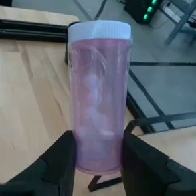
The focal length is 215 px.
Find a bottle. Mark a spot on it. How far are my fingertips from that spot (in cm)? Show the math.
Where the fingertips would meet: pixel (95, 144), depth: about 10.9 cm
Bottle: pixel (99, 104), depth: about 9.0 cm
Ahead = object depth - fingertip depth = 9.0 - 10.9 = -1.9 cm
Right of the fingertips: about 0.0 cm
Down from the fingertips: about -2.0 cm
Distance = sqrt(ahead^2 + right^2 + down^2) = sqrt((-1.9)^2 + 0.0^2 + (-2.0)^2) = 2.8 cm
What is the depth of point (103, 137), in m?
0.093
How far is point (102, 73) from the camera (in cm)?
8.8
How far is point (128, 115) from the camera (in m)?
0.561
